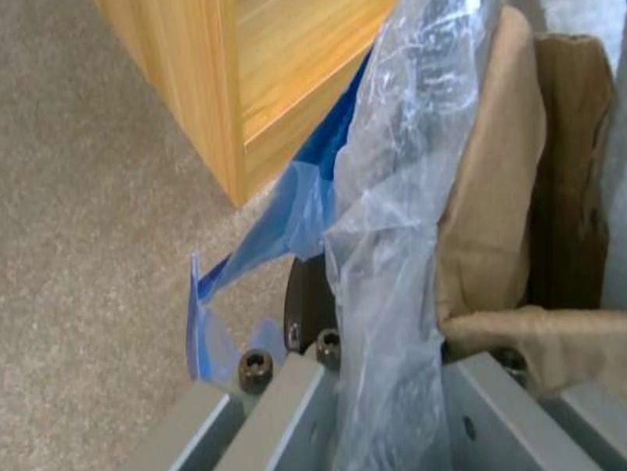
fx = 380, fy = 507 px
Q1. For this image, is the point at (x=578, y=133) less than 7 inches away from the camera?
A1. yep

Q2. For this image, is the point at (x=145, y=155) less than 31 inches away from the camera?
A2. yep

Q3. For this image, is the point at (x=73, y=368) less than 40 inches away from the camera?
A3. yep

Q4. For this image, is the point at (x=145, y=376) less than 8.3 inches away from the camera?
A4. nope

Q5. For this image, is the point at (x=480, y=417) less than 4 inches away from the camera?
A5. yep

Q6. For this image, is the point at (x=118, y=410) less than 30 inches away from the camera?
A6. yep

